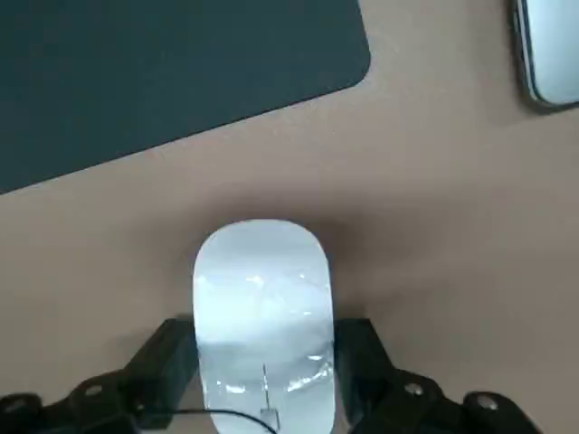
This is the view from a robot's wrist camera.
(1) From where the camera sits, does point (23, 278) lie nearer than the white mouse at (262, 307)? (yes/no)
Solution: no
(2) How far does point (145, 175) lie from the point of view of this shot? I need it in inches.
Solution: 6.3 inches from the camera.
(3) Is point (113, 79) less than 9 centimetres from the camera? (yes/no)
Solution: no
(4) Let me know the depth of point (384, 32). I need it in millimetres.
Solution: Looks like 142 millimetres.
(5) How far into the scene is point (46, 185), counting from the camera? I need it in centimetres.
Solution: Depth: 16.4 centimetres.
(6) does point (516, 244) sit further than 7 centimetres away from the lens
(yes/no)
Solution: yes
